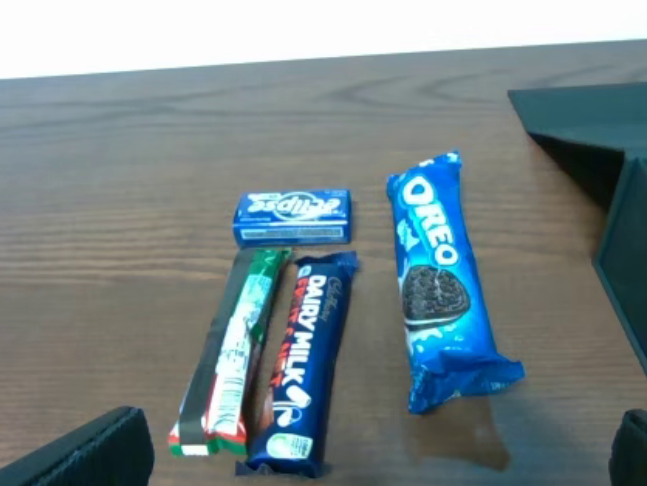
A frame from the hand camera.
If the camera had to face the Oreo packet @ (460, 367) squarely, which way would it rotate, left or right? right
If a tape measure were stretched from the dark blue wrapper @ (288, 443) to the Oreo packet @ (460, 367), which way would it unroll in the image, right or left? right
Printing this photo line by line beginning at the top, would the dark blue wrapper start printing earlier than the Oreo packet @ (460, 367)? no
